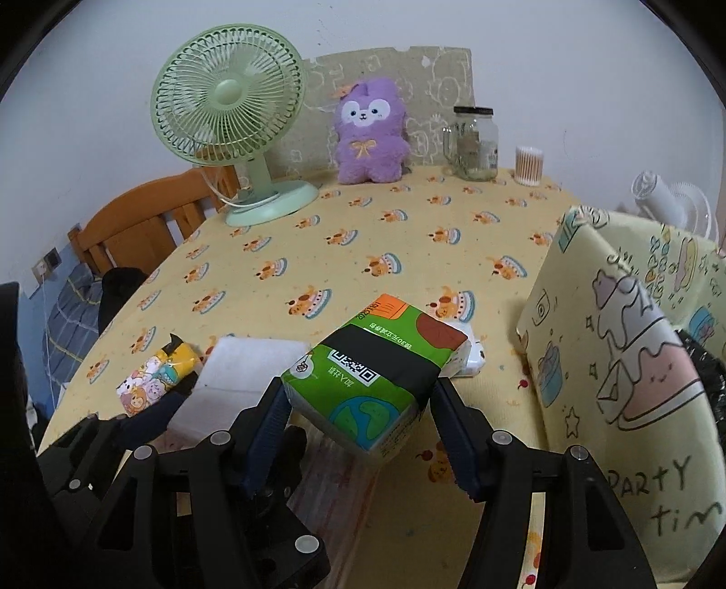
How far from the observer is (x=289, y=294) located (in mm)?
248

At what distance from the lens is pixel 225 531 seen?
0.04 metres

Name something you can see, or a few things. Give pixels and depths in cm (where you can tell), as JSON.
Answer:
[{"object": "green tissue pack", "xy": [375, 374], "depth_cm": 10.6}, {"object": "purple plush toy", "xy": [370, 136], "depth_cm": 41.7}, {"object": "green fan", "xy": [232, 127], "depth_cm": 27.7}, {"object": "pale yellow storage bag", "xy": [635, 376]}, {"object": "glass jar", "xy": [474, 142]}]

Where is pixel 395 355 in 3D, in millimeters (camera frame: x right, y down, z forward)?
(14, 18, 113)

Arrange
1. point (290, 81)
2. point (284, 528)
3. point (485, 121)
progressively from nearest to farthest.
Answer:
point (284, 528) < point (290, 81) < point (485, 121)

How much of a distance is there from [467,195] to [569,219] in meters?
0.33

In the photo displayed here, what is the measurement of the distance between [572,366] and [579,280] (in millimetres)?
36

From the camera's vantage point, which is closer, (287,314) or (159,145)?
(287,314)

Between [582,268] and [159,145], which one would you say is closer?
[582,268]

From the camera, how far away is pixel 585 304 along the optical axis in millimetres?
84

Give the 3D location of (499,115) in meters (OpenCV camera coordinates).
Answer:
(0.292, -0.416, 0.427)

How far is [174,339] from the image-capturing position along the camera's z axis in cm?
18.8

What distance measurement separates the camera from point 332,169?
564 mm

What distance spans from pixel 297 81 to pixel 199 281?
0.30m

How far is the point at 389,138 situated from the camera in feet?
1.38

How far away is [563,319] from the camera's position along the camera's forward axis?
4.02 inches

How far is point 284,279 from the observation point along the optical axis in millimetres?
268

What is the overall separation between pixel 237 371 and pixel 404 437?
0.342 feet
